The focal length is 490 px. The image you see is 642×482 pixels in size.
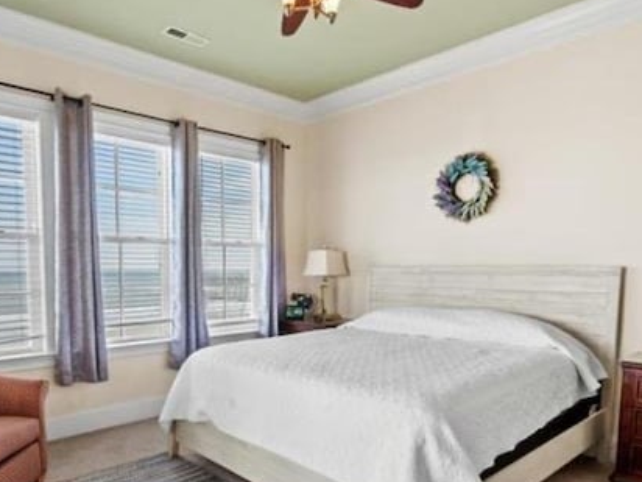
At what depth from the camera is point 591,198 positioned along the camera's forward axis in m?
3.32

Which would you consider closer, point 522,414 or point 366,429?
point 366,429

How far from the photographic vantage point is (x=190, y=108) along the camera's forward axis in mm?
4098

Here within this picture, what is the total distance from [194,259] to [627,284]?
301 cm

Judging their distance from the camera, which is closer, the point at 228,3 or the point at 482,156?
the point at 228,3

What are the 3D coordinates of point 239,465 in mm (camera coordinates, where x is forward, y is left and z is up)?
(2550, 438, -1189)

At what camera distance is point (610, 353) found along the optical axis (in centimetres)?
317

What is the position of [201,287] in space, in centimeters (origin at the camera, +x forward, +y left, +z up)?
(400, 100, -39)

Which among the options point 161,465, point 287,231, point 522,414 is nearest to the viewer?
point 522,414

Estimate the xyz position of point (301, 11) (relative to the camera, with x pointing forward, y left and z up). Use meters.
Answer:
(2.42, 0.10, 1.12)

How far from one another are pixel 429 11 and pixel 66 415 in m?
3.67

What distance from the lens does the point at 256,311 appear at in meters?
4.66

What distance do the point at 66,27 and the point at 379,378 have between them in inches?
118

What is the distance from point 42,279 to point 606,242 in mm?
3732

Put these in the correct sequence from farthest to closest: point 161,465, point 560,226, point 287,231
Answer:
1. point 287,231
2. point 560,226
3. point 161,465

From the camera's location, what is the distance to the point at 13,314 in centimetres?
313

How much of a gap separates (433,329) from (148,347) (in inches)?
86.2

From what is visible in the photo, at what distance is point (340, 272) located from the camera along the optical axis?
455 cm

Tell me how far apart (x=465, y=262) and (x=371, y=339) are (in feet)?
3.59

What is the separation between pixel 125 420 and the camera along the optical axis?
3640mm

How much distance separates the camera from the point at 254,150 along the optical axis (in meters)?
4.58

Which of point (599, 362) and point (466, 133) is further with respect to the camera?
point (466, 133)

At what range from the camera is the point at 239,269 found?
178 inches
